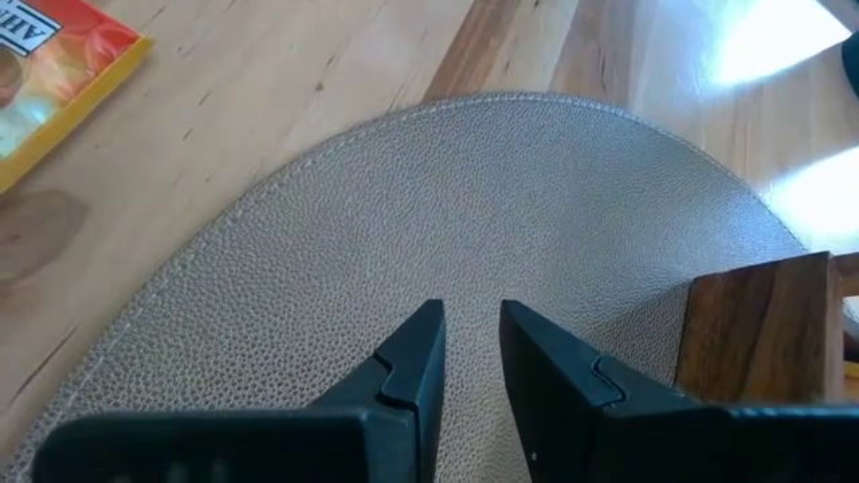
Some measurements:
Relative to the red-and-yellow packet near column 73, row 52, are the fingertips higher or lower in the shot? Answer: lower
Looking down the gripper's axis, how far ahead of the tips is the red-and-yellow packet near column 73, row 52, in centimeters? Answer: 2.2 cm
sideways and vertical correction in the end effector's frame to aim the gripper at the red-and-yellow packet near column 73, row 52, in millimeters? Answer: 102 mm to the left and 62 mm up
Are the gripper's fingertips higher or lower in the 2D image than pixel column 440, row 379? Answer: higher
